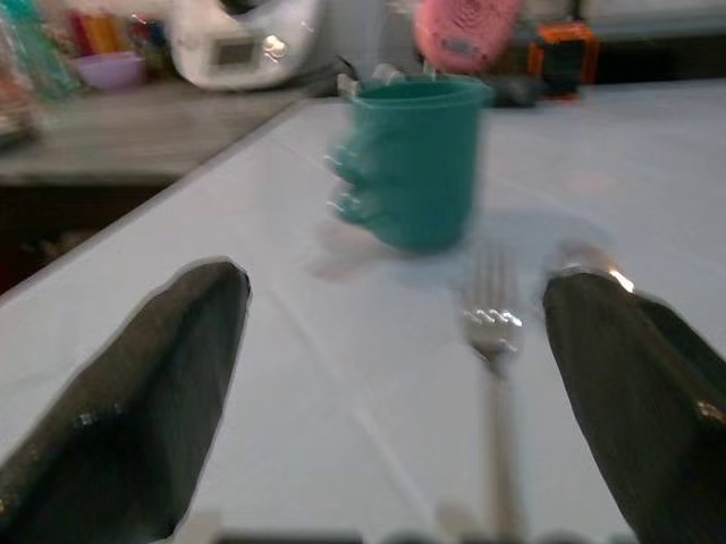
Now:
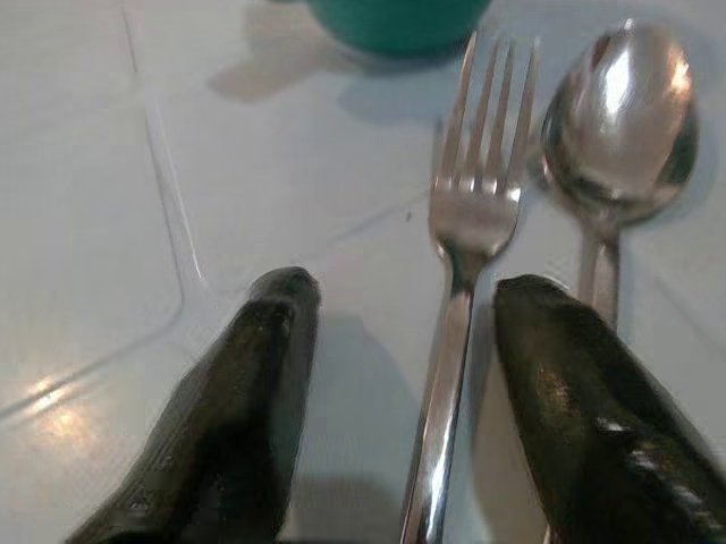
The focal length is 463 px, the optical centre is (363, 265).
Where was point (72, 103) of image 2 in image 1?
hidden
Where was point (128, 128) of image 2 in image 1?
[262, 298]
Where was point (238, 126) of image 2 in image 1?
[332, 294]
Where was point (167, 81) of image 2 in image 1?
[278, 270]
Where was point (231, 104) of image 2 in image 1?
[324, 282]
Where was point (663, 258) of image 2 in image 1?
hidden
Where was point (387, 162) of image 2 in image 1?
[429, 309]
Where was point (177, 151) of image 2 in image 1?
[298, 309]
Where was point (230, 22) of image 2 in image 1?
[309, 234]
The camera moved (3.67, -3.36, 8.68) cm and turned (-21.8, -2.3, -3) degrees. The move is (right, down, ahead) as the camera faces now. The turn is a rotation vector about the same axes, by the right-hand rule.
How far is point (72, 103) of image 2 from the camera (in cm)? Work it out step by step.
Same point in image 1: hidden, so can't triangulate
Depth by eye ≈ 16.8 cm
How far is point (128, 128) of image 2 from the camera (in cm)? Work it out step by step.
Same point in image 1: (262, 298)
Lens distortion: small
With the camera's turn undone = (262, 298) rotated by (21.8, 2.3, 3) degrees = (280, 112)
Shift in x = 280 − 128 = 152 px
Pixels from centre = 280 − 363 = -83 px
Depth = (focal length × move right − pixels from centre × move ahead) ÷ shift = (463 × 3.67 − (-83) × 8.68) ÷ 152 = (1699.21 − (-720.44)) ÷ 152 = 2419.65 ÷ 152 = 15.9 cm
